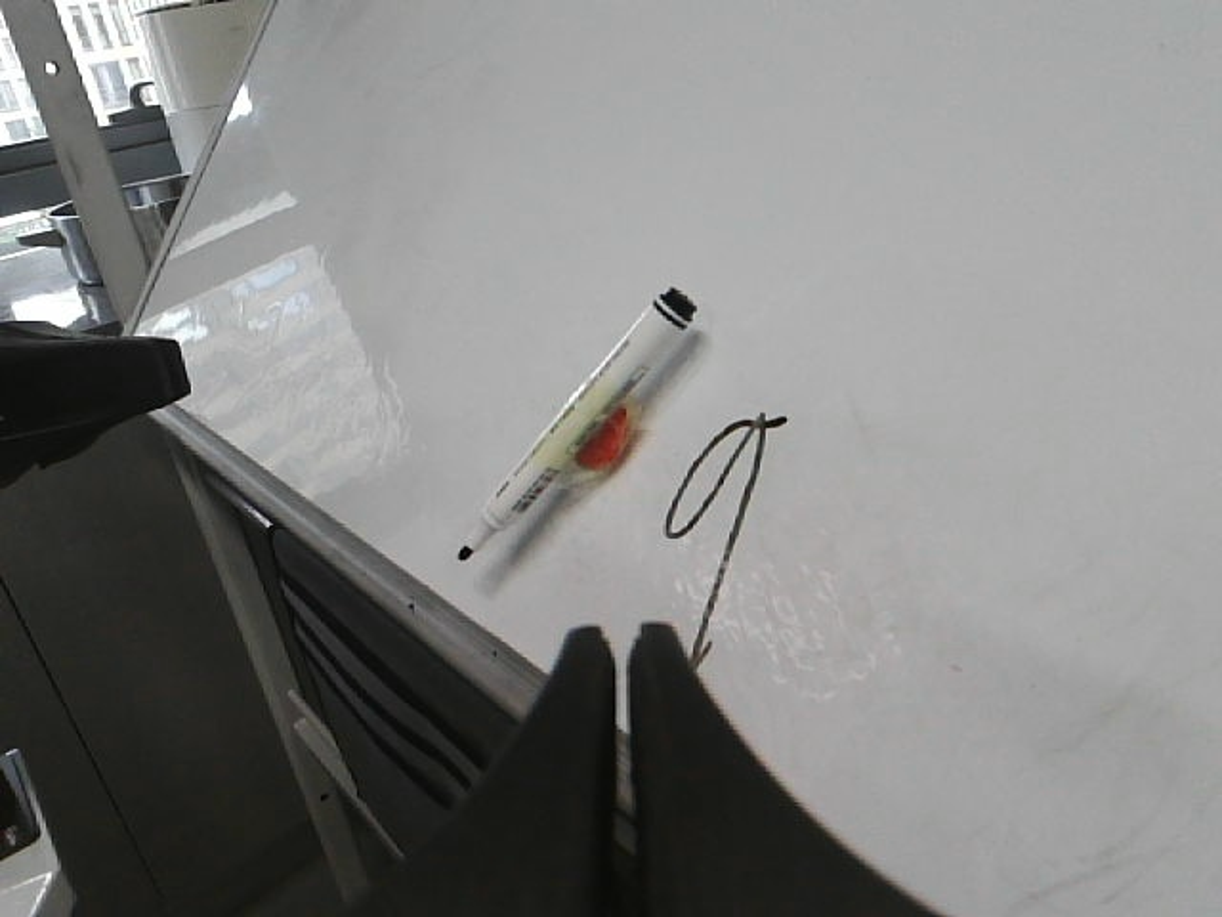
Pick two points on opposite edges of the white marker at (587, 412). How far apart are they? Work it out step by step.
True size ~ 13.6 cm
Edges: (462, 559), (686, 298)
Apparent size = sqrt((686 - 462)**2 + (559 - 298)**2) = 344 px
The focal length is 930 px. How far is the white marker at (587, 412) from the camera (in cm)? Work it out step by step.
Depth = focal length * true size / apparent size = 930 * 13.6 / 344 = 36.8 cm
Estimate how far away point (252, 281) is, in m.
0.65
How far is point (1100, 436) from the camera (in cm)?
24.6
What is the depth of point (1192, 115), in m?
0.25
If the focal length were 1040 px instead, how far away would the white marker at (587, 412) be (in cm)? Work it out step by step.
Depth = focal length * true size / apparent size = 1040 * 13.6 / 344 = 41.1 cm
